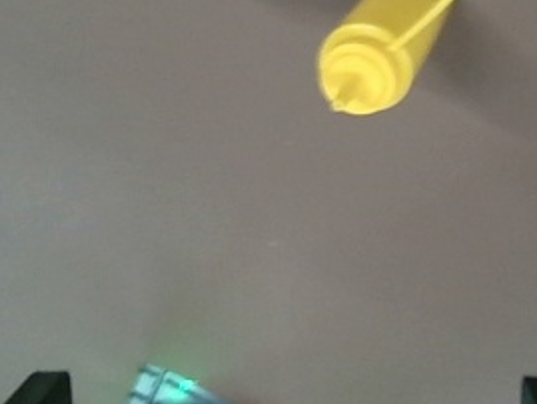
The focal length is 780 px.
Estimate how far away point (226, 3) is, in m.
0.546
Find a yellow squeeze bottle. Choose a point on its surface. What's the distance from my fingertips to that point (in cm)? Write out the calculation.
Where the fingertips would meet: at (303, 395), depth ~ 16.4 cm
Yellow squeeze bottle: at (374, 55), depth ~ 36.8 cm
Ahead = object depth - fingertip depth = 36.8 - 16.4 = 20.4 cm
Right of the fingertips ~ 2.0 cm
Down from the fingertips ~ -8.7 cm
Distance = sqrt(ahead**2 + right**2 + down**2) = sqrt(20.4**2 + 2.0**2 + (-8.7)**2) = 22.3 cm
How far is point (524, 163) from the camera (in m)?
0.537
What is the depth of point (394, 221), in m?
0.588
